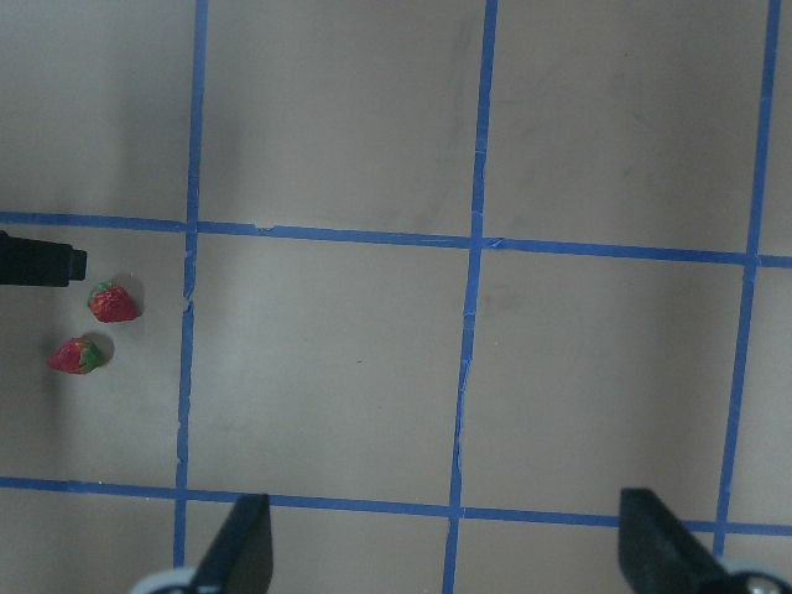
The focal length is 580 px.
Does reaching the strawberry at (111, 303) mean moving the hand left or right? My answer: left.
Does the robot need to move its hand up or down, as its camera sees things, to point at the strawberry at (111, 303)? Needs to go up.
